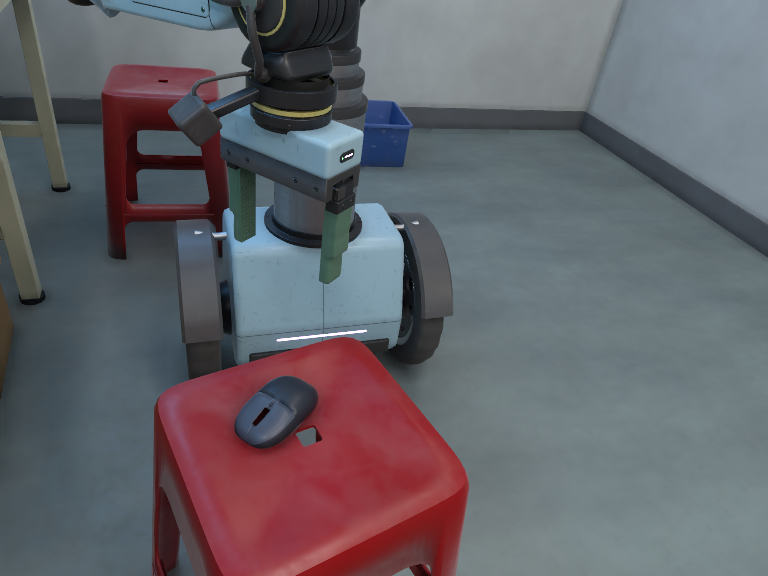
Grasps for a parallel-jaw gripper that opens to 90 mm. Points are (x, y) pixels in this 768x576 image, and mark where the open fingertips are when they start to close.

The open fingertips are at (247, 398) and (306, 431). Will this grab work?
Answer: Yes

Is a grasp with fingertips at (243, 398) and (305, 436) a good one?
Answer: Yes

